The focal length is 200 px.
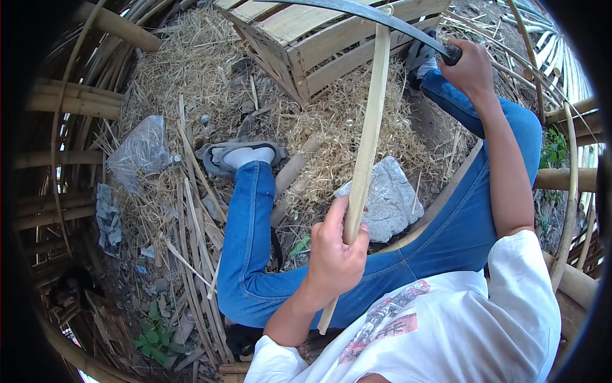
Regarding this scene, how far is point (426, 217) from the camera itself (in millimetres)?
550

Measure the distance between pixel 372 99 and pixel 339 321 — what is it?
428mm

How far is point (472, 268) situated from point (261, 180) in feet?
1.83

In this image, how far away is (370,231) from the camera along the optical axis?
50.0cm

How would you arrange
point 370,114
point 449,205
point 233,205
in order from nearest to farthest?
1. point 370,114
2. point 449,205
3. point 233,205

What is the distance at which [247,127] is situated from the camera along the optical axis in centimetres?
63.8

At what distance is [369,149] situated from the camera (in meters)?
0.21

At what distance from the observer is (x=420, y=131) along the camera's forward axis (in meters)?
0.56

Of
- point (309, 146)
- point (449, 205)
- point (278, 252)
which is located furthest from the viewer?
point (278, 252)

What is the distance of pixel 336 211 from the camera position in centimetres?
22.9

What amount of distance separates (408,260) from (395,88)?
470 millimetres

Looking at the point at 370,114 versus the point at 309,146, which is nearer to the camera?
the point at 370,114

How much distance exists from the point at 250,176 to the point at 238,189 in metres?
0.05

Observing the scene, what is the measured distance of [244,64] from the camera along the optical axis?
0.60 metres

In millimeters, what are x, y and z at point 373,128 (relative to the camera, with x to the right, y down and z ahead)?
(70, -77, 201)

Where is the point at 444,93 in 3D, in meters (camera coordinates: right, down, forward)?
(0.391, -0.306, 0.415)

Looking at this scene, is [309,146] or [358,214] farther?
[309,146]

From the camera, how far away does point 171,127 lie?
25.07 inches

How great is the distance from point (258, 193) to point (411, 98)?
604mm

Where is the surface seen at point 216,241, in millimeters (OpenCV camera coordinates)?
(-324, 150, 604)

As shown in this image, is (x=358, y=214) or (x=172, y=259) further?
(x=172, y=259)

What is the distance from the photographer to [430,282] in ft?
0.94

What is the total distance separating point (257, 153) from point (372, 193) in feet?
1.14
